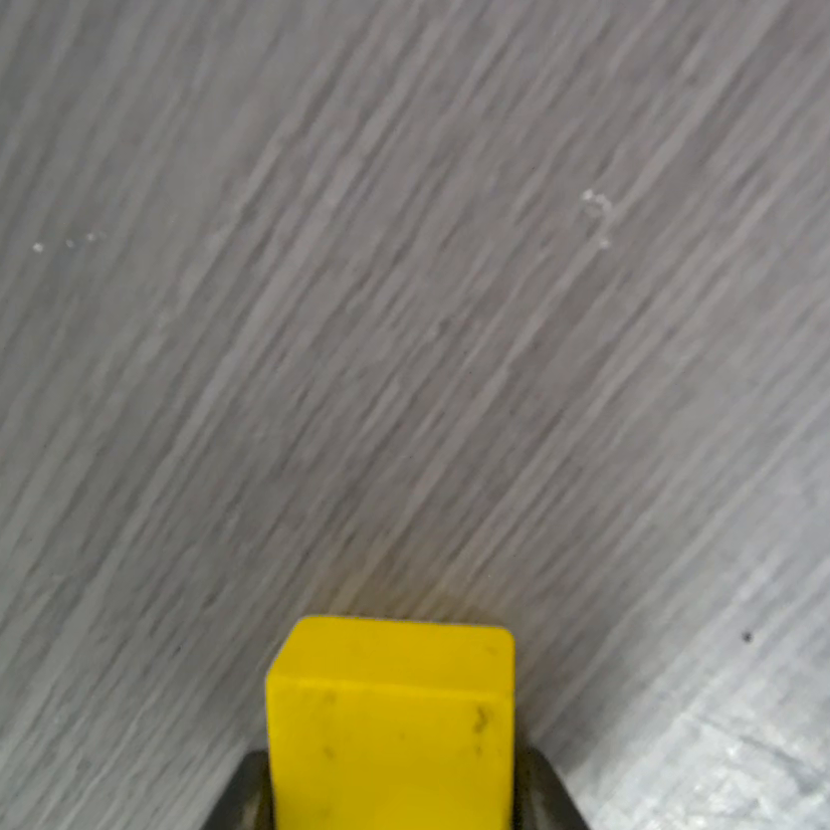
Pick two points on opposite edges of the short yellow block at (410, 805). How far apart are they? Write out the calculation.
True span ~ 2.9 cm
Edge pixels: (275, 805), (509, 805)
Span in pixels = 509 - 275 = 234 px
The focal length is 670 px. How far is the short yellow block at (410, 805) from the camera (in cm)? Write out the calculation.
Distance = focal length * true span / span in pixels = 670 * 2.9 / 234 = 8.3 cm
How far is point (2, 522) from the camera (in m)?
0.105
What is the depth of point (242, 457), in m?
0.096
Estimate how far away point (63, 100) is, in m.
0.091
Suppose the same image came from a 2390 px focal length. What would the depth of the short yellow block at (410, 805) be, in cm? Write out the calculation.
Distance = focal length * true span / span in pixels = 2390 * 2.9 / 234 = 29.6 cm
